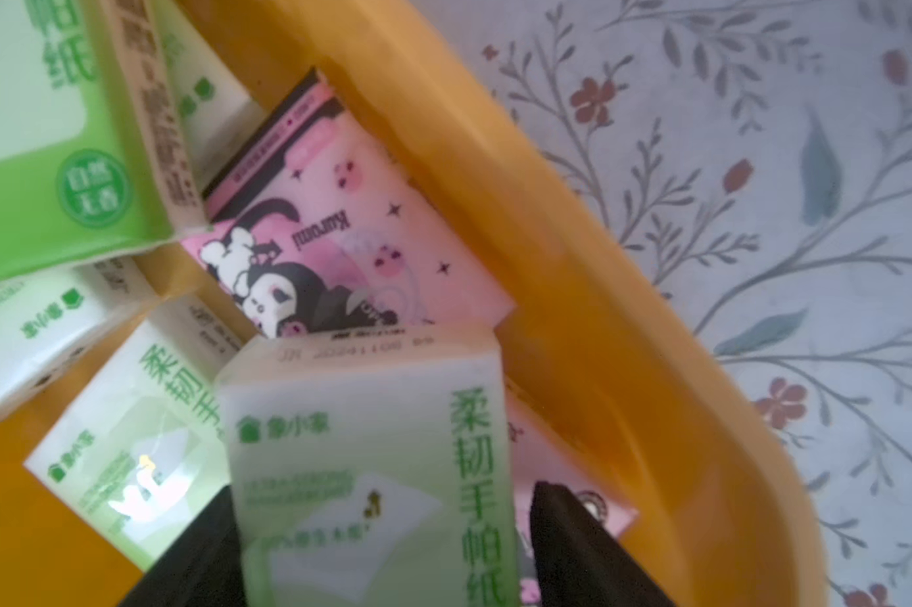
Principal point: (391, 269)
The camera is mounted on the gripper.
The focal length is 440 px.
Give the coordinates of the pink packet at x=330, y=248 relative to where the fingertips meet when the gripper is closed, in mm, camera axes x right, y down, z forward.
(-15, -54, 9)
